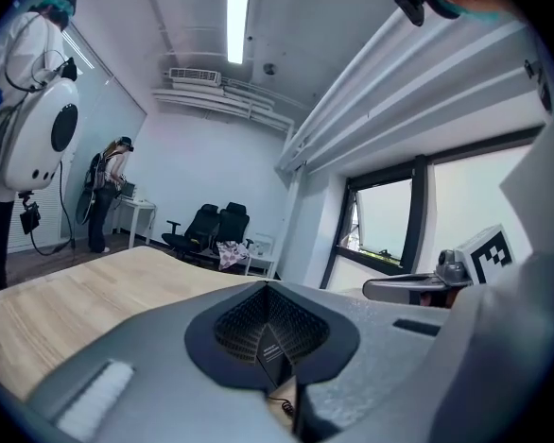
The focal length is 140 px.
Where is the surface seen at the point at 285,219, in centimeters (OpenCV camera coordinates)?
(12.5, -2.9, 220.2)

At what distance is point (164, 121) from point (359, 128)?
10.788 feet

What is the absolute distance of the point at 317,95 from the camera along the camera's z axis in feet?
6.018

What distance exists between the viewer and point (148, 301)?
0.881 feet

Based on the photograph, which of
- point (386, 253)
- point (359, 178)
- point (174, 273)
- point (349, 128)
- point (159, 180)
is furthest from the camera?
point (159, 180)

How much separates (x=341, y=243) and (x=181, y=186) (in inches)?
103.90

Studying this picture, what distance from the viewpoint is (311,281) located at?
5.345 ft

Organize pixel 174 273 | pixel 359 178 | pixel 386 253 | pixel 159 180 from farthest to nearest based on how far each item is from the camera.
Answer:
pixel 159 180 → pixel 359 178 → pixel 386 253 → pixel 174 273

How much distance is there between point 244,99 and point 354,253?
2751 mm

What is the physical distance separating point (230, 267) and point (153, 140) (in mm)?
2827

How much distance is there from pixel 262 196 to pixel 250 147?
97.3cm

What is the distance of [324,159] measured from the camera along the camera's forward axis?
1764mm

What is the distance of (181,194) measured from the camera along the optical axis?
216.8 centimetres

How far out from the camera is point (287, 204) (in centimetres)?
227.7

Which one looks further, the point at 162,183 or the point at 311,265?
the point at 162,183

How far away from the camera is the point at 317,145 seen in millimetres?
1472

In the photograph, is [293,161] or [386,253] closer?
[386,253]

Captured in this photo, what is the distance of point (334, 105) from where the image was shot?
2.813 feet

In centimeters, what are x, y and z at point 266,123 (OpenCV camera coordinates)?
(-17.7, -175.5, 221.7)

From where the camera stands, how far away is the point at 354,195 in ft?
5.315

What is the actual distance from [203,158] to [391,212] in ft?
9.402

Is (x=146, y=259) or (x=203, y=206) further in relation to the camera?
(x=203, y=206)

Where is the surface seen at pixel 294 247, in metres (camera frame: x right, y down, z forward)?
(0.266, 0.389, 2.156)
